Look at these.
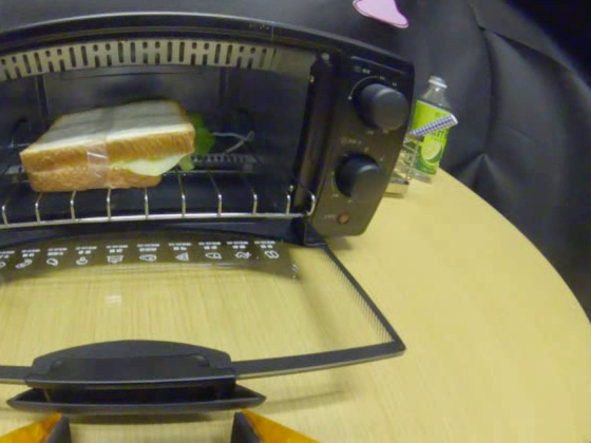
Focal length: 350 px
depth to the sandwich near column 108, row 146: 169 millimetres.
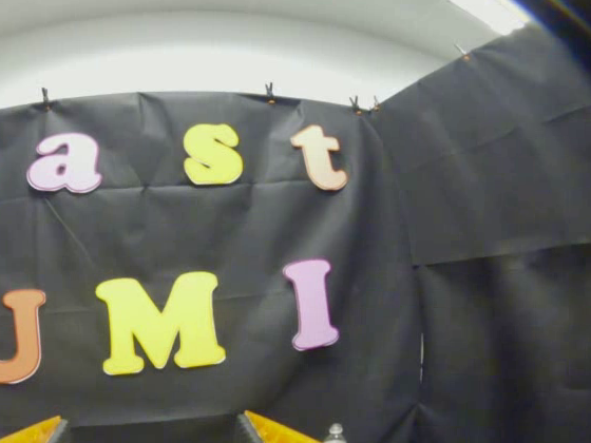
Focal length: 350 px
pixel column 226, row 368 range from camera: 859 millimetres.
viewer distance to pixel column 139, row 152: 1026 millimetres.
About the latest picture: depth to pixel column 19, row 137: 867 millimetres.
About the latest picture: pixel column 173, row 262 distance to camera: 930 millimetres.
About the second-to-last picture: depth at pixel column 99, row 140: 166 millimetres.
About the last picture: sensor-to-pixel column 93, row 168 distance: 931 millimetres.
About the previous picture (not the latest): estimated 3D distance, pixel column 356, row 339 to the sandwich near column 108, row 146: 198 millimetres.
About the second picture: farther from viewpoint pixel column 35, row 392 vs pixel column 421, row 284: Pixel column 421, row 284.
